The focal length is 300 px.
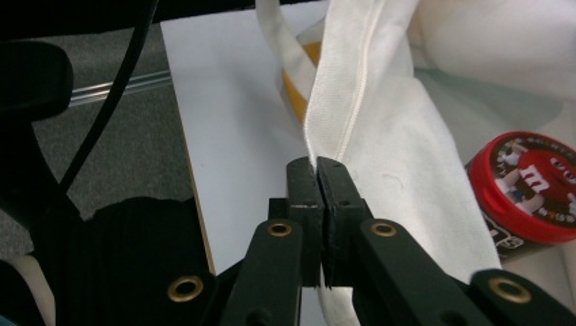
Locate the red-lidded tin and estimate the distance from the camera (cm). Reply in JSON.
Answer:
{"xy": [527, 184], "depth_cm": 15.6}

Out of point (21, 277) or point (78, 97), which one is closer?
point (21, 277)

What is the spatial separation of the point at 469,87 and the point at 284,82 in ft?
0.590

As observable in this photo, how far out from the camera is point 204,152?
248 mm

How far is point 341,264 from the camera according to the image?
78 millimetres

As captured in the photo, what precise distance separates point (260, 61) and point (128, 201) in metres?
0.224

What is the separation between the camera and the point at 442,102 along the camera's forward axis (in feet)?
0.925

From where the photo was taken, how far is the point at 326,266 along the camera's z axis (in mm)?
82

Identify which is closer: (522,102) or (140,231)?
(522,102)

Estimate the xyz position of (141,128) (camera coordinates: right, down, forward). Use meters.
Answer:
(-0.498, -0.117, 1.008)

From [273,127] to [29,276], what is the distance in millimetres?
260

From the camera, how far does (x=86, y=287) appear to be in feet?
0.893

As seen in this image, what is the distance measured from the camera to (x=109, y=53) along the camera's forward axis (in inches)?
46.91

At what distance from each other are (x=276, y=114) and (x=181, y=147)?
77.8 centimetres

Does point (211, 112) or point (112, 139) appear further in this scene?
point (112, 139)

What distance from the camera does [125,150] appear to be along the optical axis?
3.150 ft

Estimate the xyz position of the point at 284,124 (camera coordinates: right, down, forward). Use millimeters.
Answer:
(-3, -35, 269)

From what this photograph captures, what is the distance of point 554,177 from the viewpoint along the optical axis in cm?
15.8
